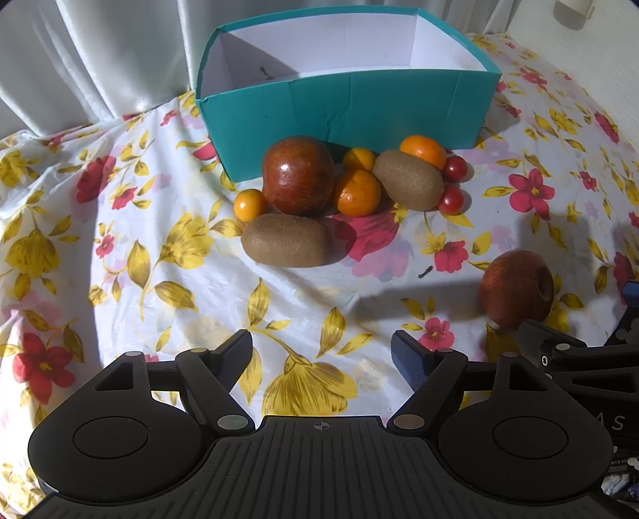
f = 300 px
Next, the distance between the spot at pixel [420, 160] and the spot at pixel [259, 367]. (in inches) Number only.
8.6

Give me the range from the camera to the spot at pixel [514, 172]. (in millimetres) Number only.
287

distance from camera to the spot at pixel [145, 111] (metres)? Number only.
0.378

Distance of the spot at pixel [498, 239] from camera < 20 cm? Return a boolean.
false

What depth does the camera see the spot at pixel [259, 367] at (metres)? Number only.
0.219

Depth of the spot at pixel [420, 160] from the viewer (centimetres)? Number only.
24.3

